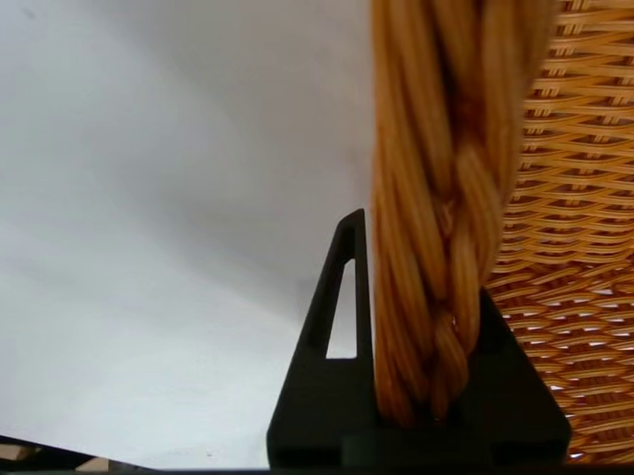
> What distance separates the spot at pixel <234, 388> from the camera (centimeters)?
20.4 centimeters.
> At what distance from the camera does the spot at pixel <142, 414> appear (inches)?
It's 8.3 inches away.
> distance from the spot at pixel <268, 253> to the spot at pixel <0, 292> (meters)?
I get 0.094 meters.
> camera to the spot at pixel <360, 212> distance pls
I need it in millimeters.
About 141 millimeters from the camera.
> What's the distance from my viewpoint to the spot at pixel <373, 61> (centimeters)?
Maybe 12.0 centimeters.
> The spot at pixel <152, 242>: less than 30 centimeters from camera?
Yes
